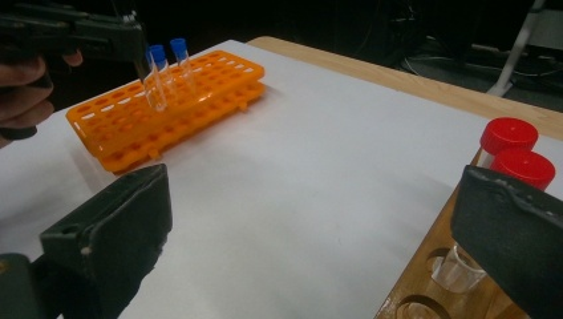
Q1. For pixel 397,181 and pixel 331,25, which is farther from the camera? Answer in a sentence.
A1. Between pixel 397,181 and pixel 331,25, the greater distance from the camera belongs to pixel 331,25.

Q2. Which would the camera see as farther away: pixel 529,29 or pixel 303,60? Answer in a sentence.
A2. Between pixel 529,29 and pixel 303,60, the greater distance from the camera belongs to pixel 529,29.

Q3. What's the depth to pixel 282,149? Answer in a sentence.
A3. Relative to the camera, pixel 282,149 sits at a depth of 13.6 inches.

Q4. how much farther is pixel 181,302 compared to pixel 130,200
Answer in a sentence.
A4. The camera's distance to pixel 181,302 is greater than its distance to pixel 130,200 by 6.1 inches.

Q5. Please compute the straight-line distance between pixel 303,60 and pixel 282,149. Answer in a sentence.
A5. Going straight from pixel 303,60 to pixel 282,149 covers 11.4 inches.

